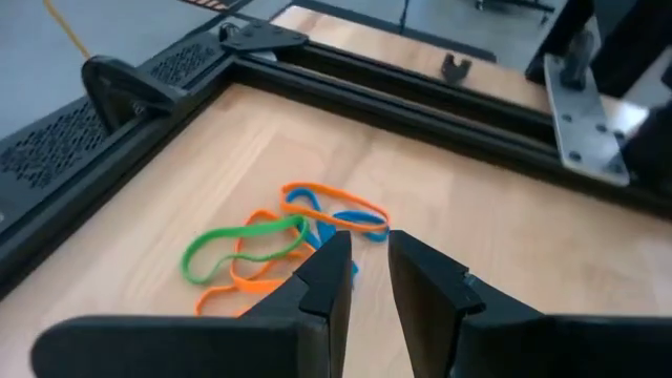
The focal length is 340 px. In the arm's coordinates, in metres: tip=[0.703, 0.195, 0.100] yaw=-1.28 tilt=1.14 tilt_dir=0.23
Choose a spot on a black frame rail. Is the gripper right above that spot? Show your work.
Black frame rail: pixel (82, 161)
Where the gripper would land: (337, 352)
Error right in the picture ≈ -0.159 m
Error up in the picture ≈ 0.093 m
Picture right, in the arm's axes = (cos(yaw), sin(yaw)) = (cos(-1.28), sin(-1.28)) = (0.287, -0.958)
Picture up, in the arm's axes = (-sin(yaw), cos(yaw)) = (0.958, 0.287)
Move = error right * picture right + error up * picture up = -0.159 * (0.287, -0.958) + 0.093 * (0.958, 0.287) = (0.043, 0.179) m
Goal = tip + move = (0.703, 0.195) + (0.043, 0.179) = (0.746, 0.374) m
Length of the move = sqrt(0.043^2 + 0.179^2) = 0.184 m
Lined up (within 0.02 m)? 0.184 >= 0.02, so no
